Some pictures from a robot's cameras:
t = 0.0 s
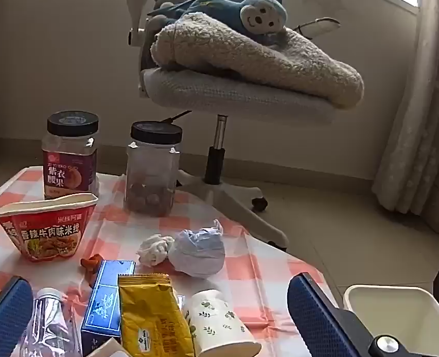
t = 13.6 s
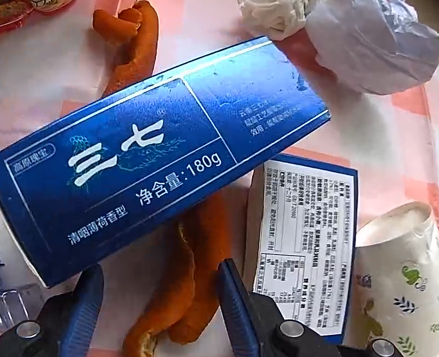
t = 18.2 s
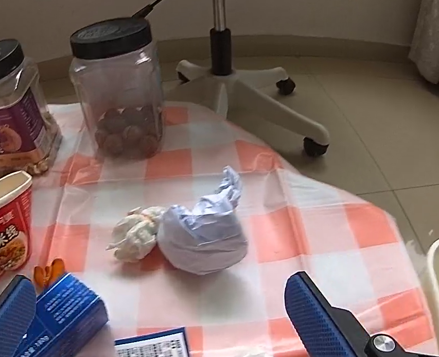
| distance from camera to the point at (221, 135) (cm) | 42.1 |
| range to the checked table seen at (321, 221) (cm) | 32.2 |
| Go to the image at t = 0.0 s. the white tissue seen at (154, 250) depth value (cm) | 43.8 |
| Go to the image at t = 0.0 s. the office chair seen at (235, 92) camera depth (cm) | 64.4 |
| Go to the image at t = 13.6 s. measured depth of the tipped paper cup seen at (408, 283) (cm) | 12.6 |
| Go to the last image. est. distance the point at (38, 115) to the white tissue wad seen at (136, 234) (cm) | 20.9 |
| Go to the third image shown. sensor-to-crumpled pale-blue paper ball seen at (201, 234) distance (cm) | 24.2 |
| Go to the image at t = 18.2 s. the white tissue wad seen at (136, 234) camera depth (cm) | 27.2 |
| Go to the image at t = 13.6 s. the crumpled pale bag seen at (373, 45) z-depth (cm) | 15.5 |
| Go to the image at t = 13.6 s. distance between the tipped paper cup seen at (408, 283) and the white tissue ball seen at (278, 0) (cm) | 16.0 |
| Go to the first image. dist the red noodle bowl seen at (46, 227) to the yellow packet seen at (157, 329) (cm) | 21.2 |
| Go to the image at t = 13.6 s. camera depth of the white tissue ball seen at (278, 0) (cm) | 15.9 |
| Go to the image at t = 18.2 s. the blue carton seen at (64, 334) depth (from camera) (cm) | 18.1 |
